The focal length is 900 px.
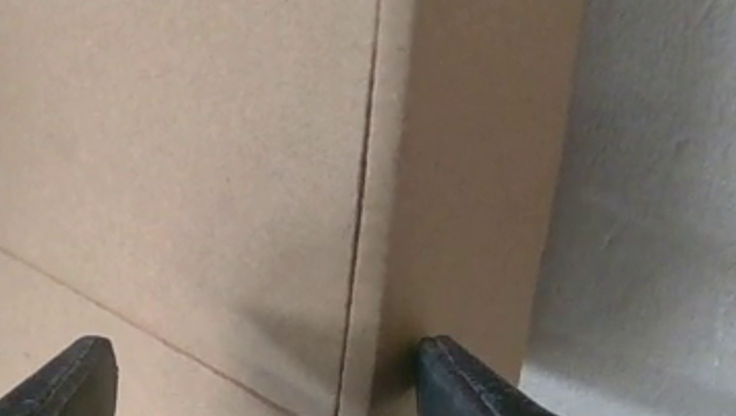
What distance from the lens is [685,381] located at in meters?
0.186

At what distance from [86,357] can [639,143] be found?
0.369 ft

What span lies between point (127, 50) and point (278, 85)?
0.040 m

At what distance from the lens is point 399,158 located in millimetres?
135

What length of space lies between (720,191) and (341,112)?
0.079 metres

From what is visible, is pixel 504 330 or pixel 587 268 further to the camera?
pixel 587 268

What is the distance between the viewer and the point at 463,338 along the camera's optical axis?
0.531 ft

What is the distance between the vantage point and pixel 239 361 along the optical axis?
0.159 metres

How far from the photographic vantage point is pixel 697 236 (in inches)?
7.01

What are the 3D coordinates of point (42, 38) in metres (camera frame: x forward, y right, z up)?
(0.186, -0.069, 0.036)

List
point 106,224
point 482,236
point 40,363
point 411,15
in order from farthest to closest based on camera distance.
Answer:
point 40,363
point 106,224
point 482,236
point 411,15

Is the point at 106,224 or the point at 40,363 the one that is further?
the point at 40,363

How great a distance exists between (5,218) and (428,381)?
12.0 cm

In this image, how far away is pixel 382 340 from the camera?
142mm

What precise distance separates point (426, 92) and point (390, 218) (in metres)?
0.019

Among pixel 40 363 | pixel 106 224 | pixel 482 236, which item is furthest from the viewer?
pixel 40 363

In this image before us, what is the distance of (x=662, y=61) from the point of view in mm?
174

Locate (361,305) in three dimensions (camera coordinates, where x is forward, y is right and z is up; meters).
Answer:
(0.141, -0.001, -0.015)

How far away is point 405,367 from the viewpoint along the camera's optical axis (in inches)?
5.86

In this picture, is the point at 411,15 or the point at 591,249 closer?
the point at 411,15

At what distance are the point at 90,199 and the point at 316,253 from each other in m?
0.063

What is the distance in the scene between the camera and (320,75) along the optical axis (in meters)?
0.140

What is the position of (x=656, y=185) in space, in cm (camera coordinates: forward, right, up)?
(18.0, 5.5, 0.4)
